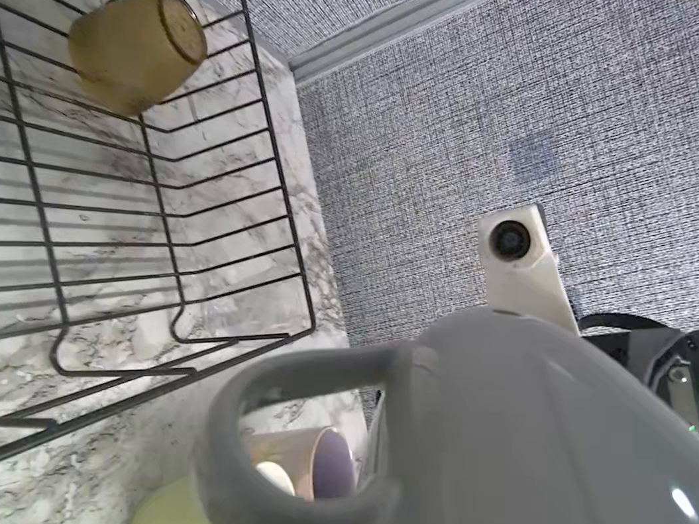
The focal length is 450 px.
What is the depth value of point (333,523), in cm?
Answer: 6.6 cm
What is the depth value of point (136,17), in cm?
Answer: 33.0 cm
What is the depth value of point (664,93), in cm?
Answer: 64.5 cm
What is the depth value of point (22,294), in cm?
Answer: 29.2 cm
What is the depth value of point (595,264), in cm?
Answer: 67.5 cm
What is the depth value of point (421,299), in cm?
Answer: 77.5 cm
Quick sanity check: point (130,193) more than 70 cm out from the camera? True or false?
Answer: false
